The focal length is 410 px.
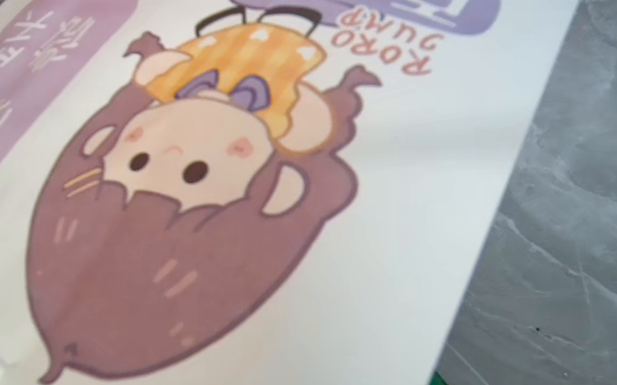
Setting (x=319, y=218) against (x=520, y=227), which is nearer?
(x=319, y=218)

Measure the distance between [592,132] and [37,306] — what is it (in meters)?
0.28

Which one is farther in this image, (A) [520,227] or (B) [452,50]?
(A) [520,227]

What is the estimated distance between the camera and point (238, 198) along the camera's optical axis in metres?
0.08

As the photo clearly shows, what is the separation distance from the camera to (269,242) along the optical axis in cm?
7.4

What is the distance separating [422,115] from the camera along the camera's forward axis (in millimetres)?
88

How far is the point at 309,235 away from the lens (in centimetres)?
7.4

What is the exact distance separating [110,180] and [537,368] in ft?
0.66

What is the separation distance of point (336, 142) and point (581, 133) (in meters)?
0.23

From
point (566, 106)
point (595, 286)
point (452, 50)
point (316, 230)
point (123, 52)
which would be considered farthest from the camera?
point (566, 106)

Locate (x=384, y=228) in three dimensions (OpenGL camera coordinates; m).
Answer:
(0.014, -0.006, -0.074)

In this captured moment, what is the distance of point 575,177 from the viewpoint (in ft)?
0.77

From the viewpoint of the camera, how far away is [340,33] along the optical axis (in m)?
0.10

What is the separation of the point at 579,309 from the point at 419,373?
18.5 cm

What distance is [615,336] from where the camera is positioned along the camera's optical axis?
0.627ft

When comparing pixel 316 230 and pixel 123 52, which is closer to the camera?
pixel 316 230

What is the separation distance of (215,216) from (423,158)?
42mm

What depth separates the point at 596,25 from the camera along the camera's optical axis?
28.2cm

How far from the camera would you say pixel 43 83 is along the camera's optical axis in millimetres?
125

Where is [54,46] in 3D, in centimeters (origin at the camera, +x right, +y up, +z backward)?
(-8.1, 4.3, -13.6)

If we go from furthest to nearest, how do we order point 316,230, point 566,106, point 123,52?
1. point 566,106
2. point 123,52
3. point 316,230

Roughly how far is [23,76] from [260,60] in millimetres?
82

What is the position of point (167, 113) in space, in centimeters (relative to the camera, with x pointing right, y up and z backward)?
(-3.4, 1.7, -10.0)
